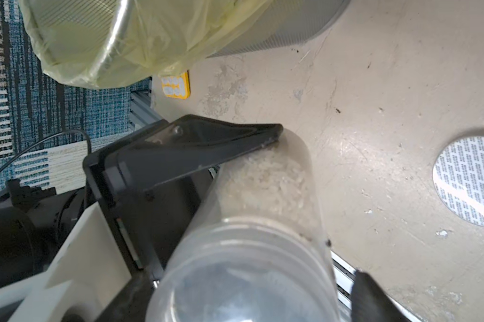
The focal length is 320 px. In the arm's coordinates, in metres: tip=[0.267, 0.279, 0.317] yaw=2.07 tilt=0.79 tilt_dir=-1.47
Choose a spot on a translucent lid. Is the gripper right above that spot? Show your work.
Translucent lid: at (241, 320)
Where the gripper would land: (255, 295)
Offset right in the picture ≈ 0.003 m
Offset up in the picture ≈ -0.001 m
Picture right, in the arm's axes = (cos(yaw), sin(yaw)) = (cos(2.07), sin(2.07)) = (-0.479, 0.878)
Picture up, in the arm's axes = (-sin(yaw), cos(yaw)) = (-0.878, -0.479)
Move = offset right * picture right + offset up * picture up = 0.003 * (-0.479, 0.878) + (-0.001) * (-0.878, -0.479) = (-0.001, 0.003) m
New position = tip + move = (0.267, 0.279) + (-0.001, 0.003) = (0.266, 0.282) m
Distance to move = sqrt((-0.001)^2 + 0.003^2) = 0.003 m
Lined up (within 0.02 m)? 0.003 < 0.02, so yes
